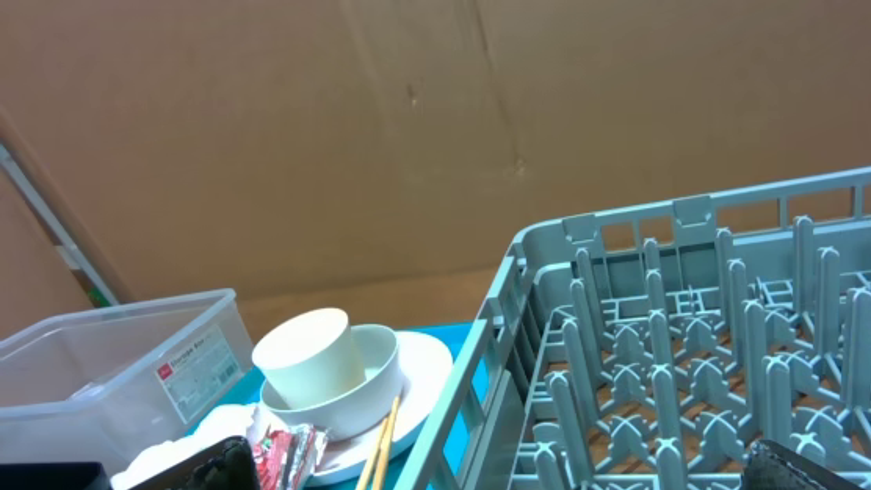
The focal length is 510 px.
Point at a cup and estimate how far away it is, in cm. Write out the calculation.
Location: (307, 359)
Edge pixels: (266, 375), (354, 343)
Apparent span = sqrt((354 - 266)^2 + (375 - 343)^2) = 94 px
Real span ≈ 6.6 cm
Distance from the camera = focal length * real span / apparent span = 510 * 6.6 / 94 = 35.8 cm
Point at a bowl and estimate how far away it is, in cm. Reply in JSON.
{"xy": [356, 409], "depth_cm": 38.6}
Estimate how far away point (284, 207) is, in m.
0.71
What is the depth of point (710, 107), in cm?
51.0
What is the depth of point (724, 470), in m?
0.29
